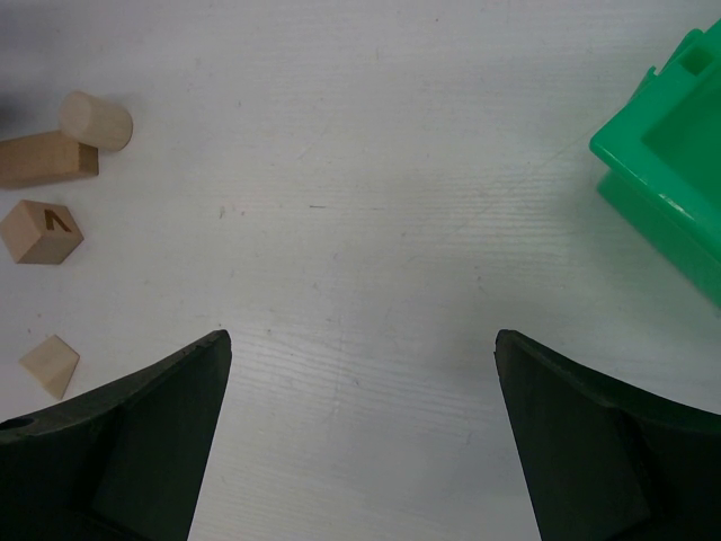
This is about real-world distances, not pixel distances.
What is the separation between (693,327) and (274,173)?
0.727 ft

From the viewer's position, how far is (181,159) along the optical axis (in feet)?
0.91

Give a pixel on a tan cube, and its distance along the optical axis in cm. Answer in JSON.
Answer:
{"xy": [42, 231], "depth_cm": 28.2}

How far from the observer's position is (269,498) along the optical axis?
0.26m

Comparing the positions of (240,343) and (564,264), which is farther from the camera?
(240,343)

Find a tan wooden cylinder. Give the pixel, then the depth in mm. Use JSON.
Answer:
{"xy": [96, 120], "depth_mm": 270}

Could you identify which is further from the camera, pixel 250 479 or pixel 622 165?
pixel 250 479

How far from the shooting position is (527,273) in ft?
0.69

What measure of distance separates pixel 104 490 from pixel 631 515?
3.58 inches

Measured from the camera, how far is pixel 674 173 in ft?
0.41

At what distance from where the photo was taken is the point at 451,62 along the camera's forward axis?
224 mm

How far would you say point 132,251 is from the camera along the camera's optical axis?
0.29 m

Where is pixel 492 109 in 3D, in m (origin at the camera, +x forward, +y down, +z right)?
(0.217, -0.082, 0.061)

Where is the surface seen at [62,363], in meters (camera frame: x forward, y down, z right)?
(0.302, 0.059, -0.212)

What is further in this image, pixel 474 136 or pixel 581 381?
pixel 474 136

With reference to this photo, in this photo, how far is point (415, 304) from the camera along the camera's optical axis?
0.751 ft

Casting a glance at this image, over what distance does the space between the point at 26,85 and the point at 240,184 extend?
0.20 meters

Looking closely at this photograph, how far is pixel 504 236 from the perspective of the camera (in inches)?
8.46

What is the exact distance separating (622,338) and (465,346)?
70 mm

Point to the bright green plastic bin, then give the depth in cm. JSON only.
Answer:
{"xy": [665, 169], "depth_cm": 12.7}
